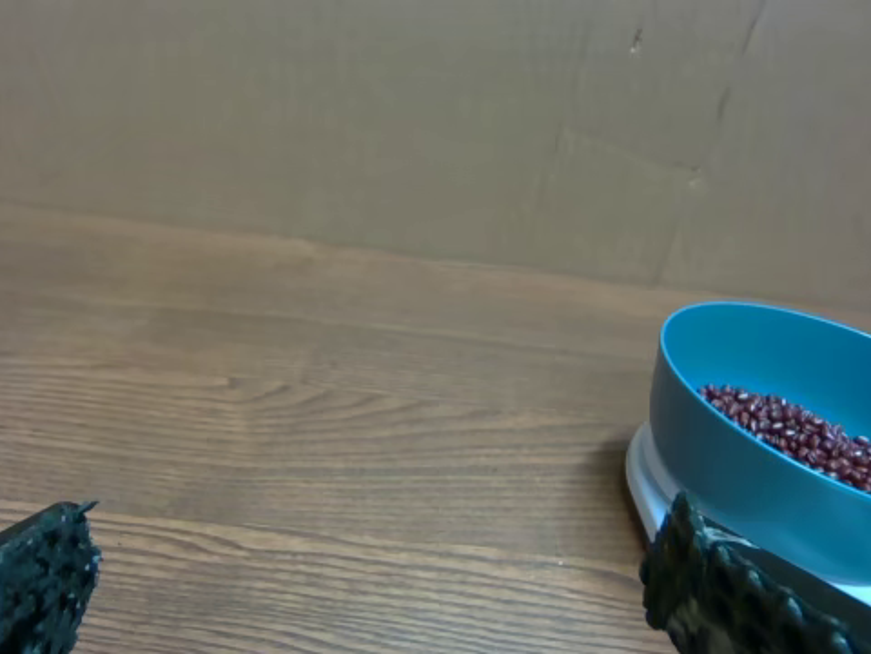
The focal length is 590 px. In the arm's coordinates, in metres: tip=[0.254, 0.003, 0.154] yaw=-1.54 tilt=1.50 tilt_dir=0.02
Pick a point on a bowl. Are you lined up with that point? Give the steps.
Bowl: pixel (763, 347)
Spot straight below the gripper: below the picture
Error right in the picture ≈ 0.247 m
Error up in the picture ≈ 0.238 m
Picture right, in the arm's axes = (cos(yaw), sin(yaw)) = (cos(-1.54), sin(-1.54)) = (0.031, -1.000)
Picture up, in the arm's axes = (-sin(yaw), cos(yaw)) = (1.000, 0.031)
Move = error right * picture right + error up * picture up = 0.247 * (0.031, -1.000) + 0.238 * (1.000, 0.031) = (0.246, -0.240) m
Goal = tip + move = (0.254, 0.003) + (0.246, -0.240) = (0.500, -0.237) m
Length of the move = sqrt(0.246^2 + (-0.240)^2) = 0.344 m
Lined up (within 0.02 m)? 0.344 >= 0.02, so no
